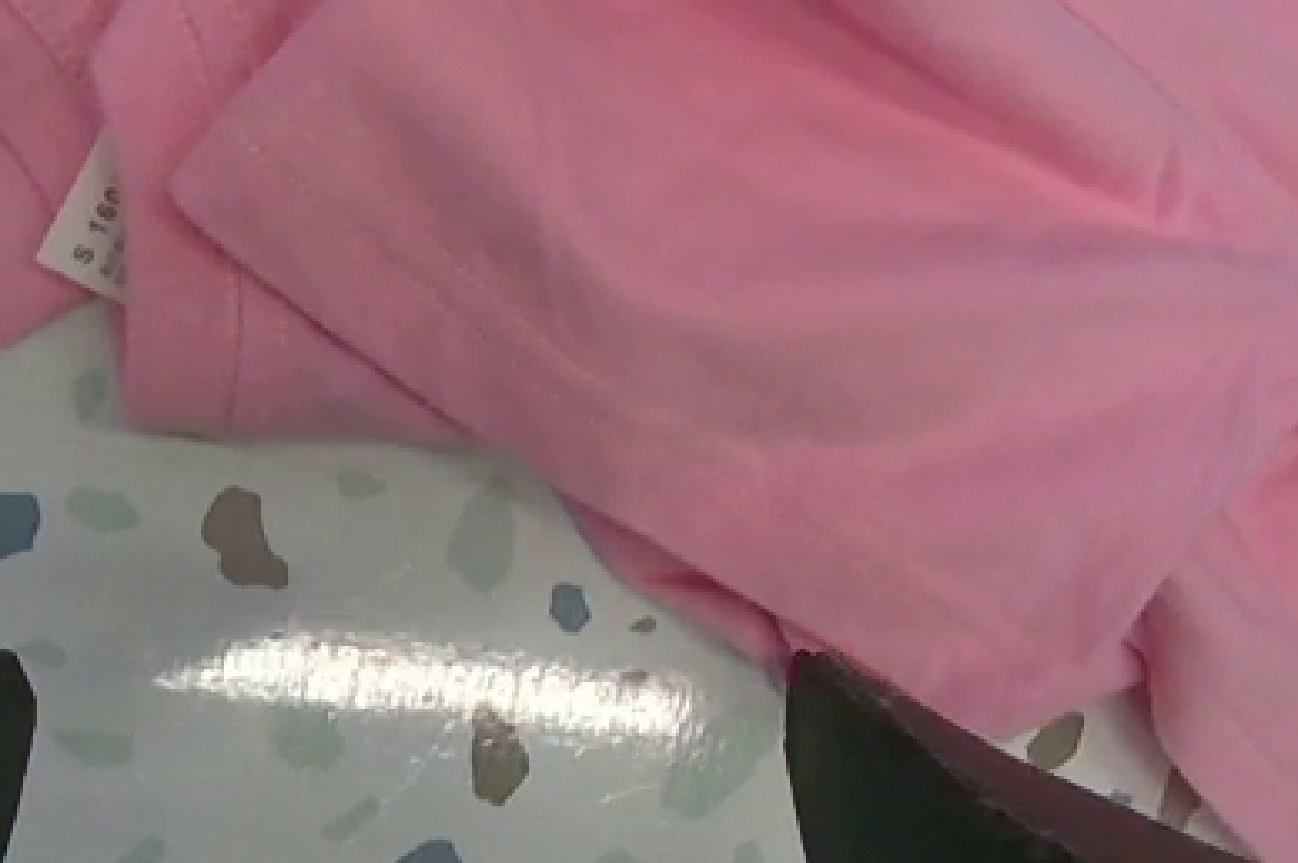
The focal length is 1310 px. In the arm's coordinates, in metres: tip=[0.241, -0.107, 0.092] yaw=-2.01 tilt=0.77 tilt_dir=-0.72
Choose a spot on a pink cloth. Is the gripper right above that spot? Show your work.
Pink cloth: pixel (707, 85)
Going straight down, the gripper lands at: (294, 555)
Gap right in the image: about 0.068 m
Gap up in the image: about 0.081 m
Image right, in the arm's axes = (cos(yaw), sin(yaw)) = (cos(-2.01), sin(-2.01)) = (-0.425, -0.905)
Image up, in the arm's axes = (-sin(yaw), cos(yaw)) = (0.905, -0.425)
Move = gap right * image right + gap up * image up = 0.068 * (-0.425, -0.905) + 0.081 * (0.905, -0.425) = (0.044, -0.096) m
Target = tip + move = (0.241, -0.107) + (0.044, -0.096) = (0.285, -0.203) m
Length of the move = sqrt(0.044^2 + (-0.096)^2) = 0.106 m
Lined up (within 0.02 m)? 0.106 >= 0.02, so no
